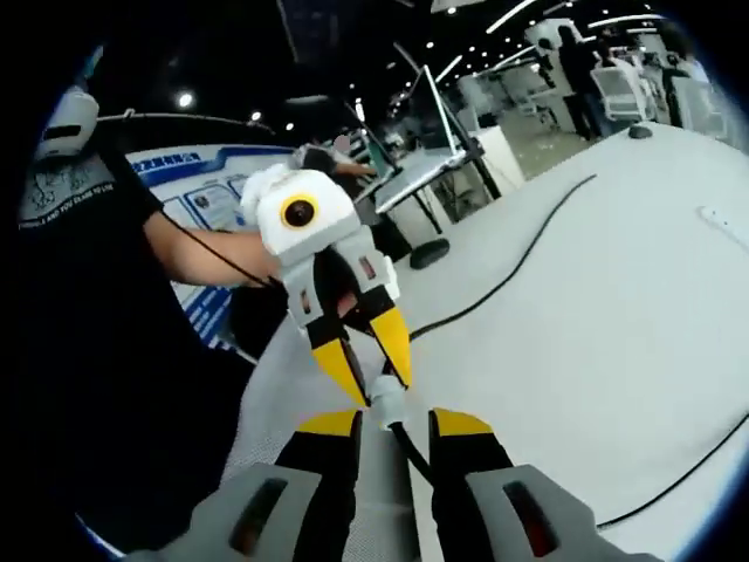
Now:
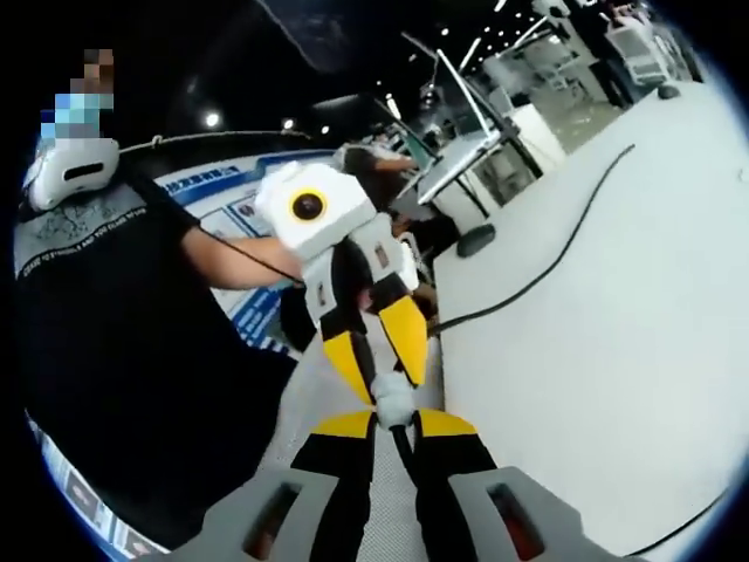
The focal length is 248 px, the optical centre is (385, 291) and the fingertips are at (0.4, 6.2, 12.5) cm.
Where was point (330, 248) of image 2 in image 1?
[312, 256]
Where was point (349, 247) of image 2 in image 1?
[331, 256]
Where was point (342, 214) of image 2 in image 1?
[329, 224]
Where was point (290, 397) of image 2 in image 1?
[251, 398]
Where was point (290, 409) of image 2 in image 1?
[252, 410]
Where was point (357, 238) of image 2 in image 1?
[340, 248]
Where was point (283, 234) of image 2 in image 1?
[269, 238]
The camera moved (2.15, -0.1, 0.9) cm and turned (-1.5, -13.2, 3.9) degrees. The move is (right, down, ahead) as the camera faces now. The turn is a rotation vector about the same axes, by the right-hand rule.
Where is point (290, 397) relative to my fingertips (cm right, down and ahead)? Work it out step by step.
Same point in image 1: (251, 398)
Lens distortion: too large to triangulate
Depth by eye ≈ 26.3 cm
Right of the camera ≈ -11.3 cm
Down from the camera ≈ 12.8 cm
Offset = (right, down, depth) − fingertips = (-11.3, 12.8, 26.3) − (0.4, 6.2, 12.5) = (-11.7, 6.6, 13.8) cm
Between the fingers? no
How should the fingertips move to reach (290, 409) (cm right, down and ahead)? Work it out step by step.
Same point in image 1: (252, 410)
Lens distortion: too large to triangulate
Depth by eye ≈ 25.3 cm
Right of the camera ≈ -11.1 cm
Down from the camera ≈ 13.9 cm
Offset = (right, down, depth) − fingertips = (-11.1, 13.9, 25.3) − (0.4, 6.2, 12.5) = (-11.5, 7.7, 12.8) cm
Between the fingers? no
